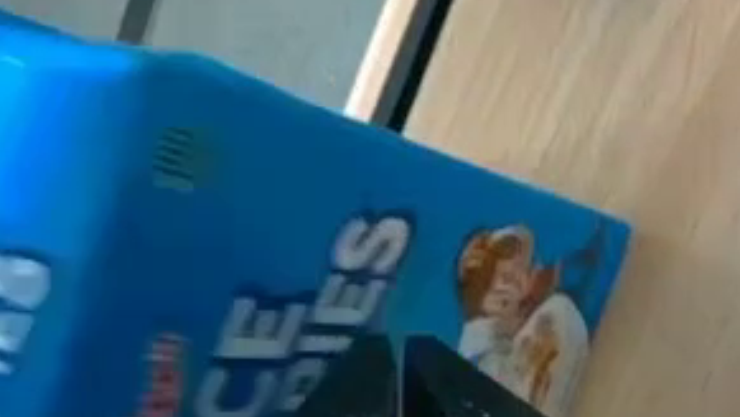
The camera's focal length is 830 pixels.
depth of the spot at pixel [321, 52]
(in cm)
129.5 centimetres
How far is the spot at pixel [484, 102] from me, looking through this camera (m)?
0.188 metres
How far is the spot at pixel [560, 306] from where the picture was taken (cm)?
14.7 centimetres
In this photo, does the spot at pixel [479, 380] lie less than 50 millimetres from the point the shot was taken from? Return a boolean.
false
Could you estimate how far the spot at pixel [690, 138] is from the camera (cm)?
16.5 centimetres
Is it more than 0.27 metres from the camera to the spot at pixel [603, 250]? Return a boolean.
false
